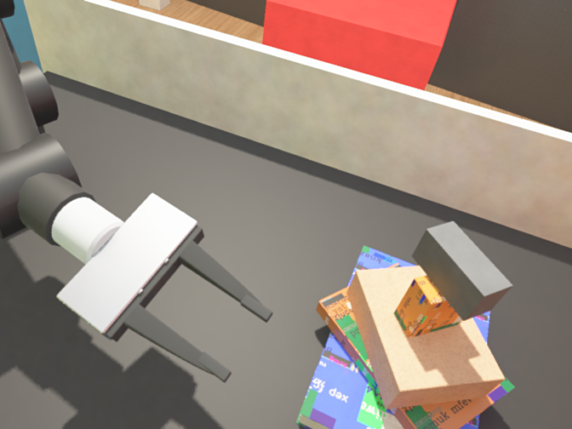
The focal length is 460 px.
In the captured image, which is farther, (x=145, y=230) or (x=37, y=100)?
(x=37, y=100)

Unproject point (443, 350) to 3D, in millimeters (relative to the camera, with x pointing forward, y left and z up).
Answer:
(452, -151, -131)

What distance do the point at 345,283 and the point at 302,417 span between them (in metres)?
0.192

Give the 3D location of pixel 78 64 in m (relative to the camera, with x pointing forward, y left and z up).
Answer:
(0.807, 0.378, 0.274)

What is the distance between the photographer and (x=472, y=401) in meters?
0.469

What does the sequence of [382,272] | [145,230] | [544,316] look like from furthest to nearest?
[544,316] → [382,272] → [145,230]

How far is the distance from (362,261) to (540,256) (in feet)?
0.925

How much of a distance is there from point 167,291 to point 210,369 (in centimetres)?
21.8

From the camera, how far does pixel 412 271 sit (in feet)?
1.686

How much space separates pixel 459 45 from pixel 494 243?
5.688 ft

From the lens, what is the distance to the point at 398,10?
1.373 meters

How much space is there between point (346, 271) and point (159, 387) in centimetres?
27.7

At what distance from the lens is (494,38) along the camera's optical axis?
2069 mm

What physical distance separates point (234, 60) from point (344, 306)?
0.404m

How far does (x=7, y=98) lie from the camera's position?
42.9 cm

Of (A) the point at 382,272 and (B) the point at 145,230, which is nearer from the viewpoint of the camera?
(B) the point at 145,230

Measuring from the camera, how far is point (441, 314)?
43.6 cm

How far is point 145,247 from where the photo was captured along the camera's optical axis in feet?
1.299

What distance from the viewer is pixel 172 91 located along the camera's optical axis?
77.3cm

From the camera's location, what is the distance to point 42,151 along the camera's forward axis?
1.381 feet

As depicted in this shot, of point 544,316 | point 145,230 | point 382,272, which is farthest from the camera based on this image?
point 544,316

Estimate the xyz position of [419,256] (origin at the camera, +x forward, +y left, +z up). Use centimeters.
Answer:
(43.4, -12.3, -3.9)
